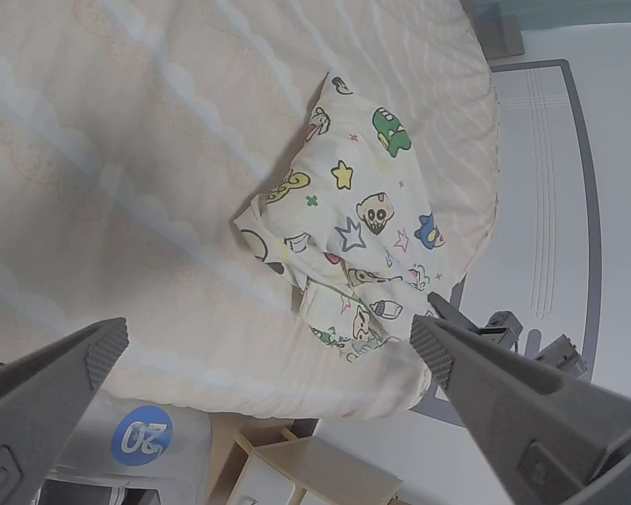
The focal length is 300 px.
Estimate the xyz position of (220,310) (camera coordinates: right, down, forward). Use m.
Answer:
(-0.067, 0.043, 0.214)

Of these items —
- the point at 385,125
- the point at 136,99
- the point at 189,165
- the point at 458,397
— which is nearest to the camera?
the point at 458,397

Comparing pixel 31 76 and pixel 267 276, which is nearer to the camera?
pixel 31 76

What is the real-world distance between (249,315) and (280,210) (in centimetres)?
9.3

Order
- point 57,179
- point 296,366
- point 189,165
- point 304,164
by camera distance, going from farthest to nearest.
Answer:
1. point 296,366
2. point 304,164
3. point 189,165
4. point 57,179

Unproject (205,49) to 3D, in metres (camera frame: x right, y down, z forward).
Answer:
(-0.070, -0.132, 0.160)

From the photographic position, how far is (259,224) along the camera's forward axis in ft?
0.664

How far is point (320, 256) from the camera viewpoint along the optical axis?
245 millimetres

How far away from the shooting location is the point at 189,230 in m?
0.180

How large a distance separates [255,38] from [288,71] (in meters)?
0.042

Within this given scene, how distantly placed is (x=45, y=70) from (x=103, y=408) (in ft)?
1.273

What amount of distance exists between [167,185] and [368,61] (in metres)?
0.310

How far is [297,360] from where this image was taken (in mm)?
307

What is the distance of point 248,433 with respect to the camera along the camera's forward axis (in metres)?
0.945

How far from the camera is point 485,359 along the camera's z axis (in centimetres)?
7.6

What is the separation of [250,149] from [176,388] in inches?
7.33

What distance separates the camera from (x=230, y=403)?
10.18 inches

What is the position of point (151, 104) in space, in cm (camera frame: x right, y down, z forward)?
(-9.2, -8.0, 14.0)

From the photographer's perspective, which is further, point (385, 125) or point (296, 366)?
point (296, 366)

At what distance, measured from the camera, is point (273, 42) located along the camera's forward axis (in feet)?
0.671

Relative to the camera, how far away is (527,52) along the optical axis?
1.136 m

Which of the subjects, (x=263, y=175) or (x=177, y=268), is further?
(x=263, y=175)

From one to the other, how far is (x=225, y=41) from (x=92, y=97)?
0.105 m
